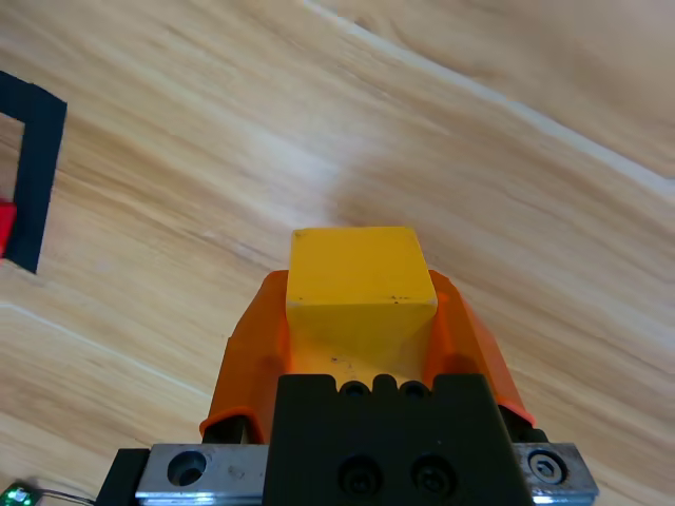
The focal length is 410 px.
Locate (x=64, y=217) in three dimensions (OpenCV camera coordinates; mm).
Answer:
(-147, -24, 221)

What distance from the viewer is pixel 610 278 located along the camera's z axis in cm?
19.6

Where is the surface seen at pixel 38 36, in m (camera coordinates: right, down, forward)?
(-0.138, -0.104, 0.189)

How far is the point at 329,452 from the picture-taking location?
0.07m

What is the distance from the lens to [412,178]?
0.19m

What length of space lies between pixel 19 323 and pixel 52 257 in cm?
5.6

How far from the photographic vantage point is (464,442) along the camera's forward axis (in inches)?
2.73

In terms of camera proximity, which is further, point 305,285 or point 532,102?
point 532,102

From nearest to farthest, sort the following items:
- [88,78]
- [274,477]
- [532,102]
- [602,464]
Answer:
[274,477] → [532,102] → [88,78] → [602,464]

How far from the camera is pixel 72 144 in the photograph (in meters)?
0.21

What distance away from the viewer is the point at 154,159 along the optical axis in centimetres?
20.3

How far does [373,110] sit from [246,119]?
5.9 cm

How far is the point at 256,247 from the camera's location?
0.21 meters

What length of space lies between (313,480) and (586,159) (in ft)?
0.58

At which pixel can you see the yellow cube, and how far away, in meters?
(359, 290), 0.120 meters

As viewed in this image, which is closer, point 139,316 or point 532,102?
point 532,102

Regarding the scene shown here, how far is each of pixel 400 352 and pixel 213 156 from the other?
0.13 metres

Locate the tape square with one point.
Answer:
(31,179)

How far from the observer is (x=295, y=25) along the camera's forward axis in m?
0.17
